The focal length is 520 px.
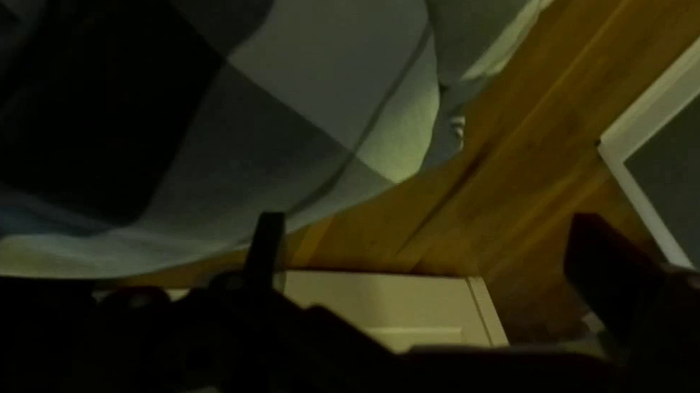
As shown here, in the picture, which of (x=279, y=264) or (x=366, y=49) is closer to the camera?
(x=279, y=264)

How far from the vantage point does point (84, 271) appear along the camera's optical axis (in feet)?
0.776

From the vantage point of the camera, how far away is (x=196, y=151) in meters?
0.188

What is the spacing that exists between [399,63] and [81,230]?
5.73 inches

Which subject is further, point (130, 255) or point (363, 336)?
point (130, 255)

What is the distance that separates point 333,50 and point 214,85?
0.053 metres

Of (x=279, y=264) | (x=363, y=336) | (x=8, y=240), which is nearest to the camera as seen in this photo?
(x=363, y=336)

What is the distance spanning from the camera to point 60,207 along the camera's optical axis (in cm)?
17.0

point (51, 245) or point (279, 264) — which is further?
point (51, 245)

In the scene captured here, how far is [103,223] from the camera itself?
184 mm

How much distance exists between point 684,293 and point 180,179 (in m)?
0.155

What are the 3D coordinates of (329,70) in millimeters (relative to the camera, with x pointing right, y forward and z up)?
(-8, 212, 51)

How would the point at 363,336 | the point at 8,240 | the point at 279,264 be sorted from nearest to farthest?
the point at 363,336
the point at 279,264
the point at 8,240

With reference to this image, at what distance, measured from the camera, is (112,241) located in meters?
0.203

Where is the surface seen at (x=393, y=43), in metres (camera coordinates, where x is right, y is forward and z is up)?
(0.018, 0.221, 0.065)

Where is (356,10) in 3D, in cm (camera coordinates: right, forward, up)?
(0.3, 19.9, 7.2)

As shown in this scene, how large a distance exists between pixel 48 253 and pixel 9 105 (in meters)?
0.091

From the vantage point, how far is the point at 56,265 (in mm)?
223

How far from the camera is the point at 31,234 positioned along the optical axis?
7.59 inches

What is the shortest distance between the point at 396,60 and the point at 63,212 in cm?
14.4

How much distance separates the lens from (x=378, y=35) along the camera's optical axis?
21.3 centimetres

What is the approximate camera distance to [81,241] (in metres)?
0.202

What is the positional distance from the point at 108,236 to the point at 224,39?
3.47 inches
